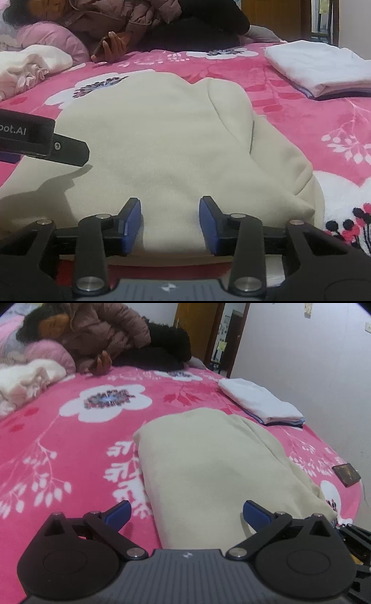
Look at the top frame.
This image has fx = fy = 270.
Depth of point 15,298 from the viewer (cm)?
~4.5 cm.
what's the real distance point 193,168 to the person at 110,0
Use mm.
~919 mm.
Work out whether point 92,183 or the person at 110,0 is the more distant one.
The person at 110,0.
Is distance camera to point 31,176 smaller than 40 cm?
Yes.
